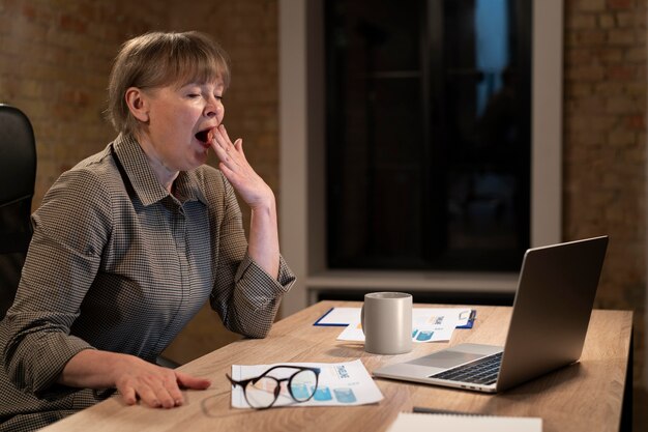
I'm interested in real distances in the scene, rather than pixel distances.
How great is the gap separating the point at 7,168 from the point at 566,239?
275cm

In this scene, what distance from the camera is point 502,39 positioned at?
14.0 feet

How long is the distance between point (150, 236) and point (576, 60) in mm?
2751

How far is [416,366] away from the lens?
1.58 meters

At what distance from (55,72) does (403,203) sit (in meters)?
1.82

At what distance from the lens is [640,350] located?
398cm

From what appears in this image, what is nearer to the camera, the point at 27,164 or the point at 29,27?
the point at 27,164

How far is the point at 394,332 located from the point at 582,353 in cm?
39

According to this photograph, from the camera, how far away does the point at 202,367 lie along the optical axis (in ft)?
5.33

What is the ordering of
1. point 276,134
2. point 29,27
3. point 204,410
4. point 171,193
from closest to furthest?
point 204,410 < point 171,193 < point 29,27 < point 276,134

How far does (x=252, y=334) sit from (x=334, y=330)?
7.8 inches

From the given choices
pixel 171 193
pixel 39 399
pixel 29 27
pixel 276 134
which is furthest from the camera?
pixel 276 134

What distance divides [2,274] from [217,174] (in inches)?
22.6

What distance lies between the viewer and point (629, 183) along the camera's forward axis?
3.99m

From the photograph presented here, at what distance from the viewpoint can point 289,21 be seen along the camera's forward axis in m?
4.16

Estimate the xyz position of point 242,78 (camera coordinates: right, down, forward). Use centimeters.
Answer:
(-42, -71, 440)

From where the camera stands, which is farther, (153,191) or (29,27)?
(29,27)

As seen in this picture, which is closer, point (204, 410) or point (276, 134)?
point (204, 410)

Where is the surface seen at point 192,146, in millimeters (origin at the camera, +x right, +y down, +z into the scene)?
(-296, -156, 1925)

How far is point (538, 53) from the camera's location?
3967 mm

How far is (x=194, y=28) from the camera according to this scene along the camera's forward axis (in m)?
4.47

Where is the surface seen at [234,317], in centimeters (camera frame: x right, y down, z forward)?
(-21, 24, 202)

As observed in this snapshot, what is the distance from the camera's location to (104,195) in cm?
180
